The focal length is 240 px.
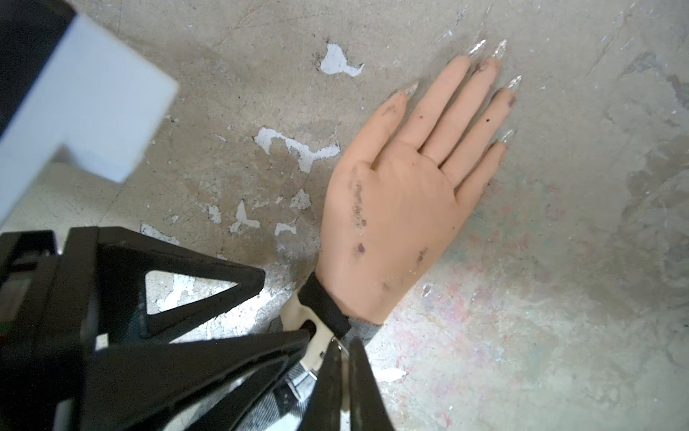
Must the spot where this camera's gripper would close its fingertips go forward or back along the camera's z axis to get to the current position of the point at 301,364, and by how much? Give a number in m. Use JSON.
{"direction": "forward", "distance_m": 0.032}

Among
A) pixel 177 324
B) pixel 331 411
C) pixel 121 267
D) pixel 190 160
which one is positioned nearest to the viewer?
pixel 331 411

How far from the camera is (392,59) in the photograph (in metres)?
0.178

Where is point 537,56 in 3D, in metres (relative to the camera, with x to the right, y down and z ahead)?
(0.146, -0.110, 0.180)

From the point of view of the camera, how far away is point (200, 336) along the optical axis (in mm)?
179

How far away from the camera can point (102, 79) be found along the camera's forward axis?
5.5 centimetres

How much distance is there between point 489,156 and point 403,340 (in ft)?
0.453

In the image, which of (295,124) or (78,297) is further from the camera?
(295,124)

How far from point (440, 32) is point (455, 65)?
0.041 metres

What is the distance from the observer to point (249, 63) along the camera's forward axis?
17.7 centimetres

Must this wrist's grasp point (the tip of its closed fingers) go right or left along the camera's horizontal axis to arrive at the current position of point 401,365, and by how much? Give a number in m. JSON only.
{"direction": "right", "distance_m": 0.044}

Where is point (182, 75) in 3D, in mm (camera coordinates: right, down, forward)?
(-117, -95, 176)

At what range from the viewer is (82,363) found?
2.59 inches

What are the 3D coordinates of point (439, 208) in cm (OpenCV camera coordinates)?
(5.9, -0.3, 14.8)

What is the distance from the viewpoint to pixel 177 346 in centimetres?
7.5

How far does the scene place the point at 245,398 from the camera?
0.102 m

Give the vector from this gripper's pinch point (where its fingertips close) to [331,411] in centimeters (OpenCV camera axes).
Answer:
(-0.4, -0.3, -3.2)

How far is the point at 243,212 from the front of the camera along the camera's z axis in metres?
0.178

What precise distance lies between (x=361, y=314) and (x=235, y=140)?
14.2 cm

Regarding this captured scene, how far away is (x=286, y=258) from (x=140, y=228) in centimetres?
11.0

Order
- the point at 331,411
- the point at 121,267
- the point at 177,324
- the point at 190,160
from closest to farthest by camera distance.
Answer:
the point at 331,411, the point at 121,267, the point at 177,324, the point at 190,160

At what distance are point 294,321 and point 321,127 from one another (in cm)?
12.4

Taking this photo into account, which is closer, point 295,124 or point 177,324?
point 177,324

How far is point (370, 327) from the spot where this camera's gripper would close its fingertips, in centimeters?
4.5

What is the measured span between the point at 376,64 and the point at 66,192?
244 mm

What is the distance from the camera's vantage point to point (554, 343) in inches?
7.19

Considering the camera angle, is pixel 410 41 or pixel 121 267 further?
pixel 410 41
